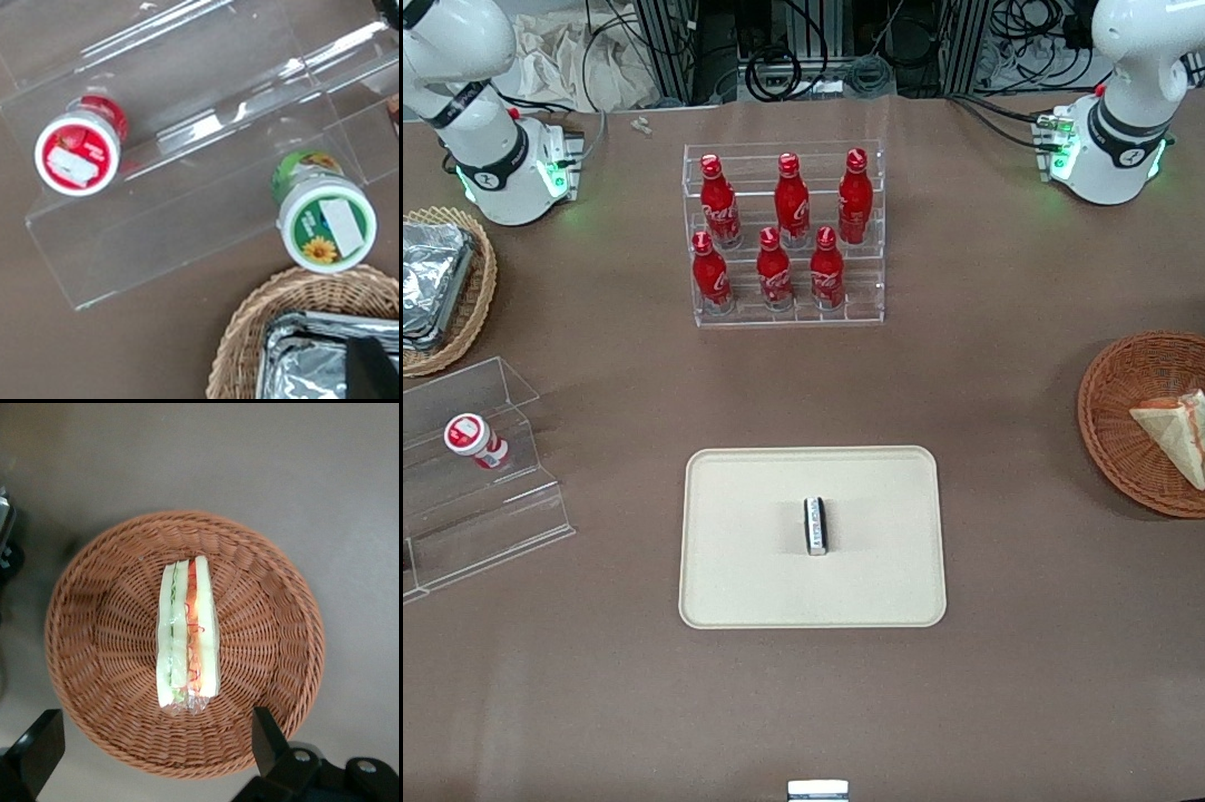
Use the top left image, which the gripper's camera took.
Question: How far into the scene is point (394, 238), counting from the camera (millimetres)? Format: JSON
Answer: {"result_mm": 623}

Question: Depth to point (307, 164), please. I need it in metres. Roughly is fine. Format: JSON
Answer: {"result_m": 0.41}

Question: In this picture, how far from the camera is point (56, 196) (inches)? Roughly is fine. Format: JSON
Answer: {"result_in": 20}

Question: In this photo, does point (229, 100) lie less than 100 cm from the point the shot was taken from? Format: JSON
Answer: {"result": true}

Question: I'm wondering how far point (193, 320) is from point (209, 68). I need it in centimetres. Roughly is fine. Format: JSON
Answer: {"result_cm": 24}

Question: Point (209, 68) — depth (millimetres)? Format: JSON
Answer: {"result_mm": 561}

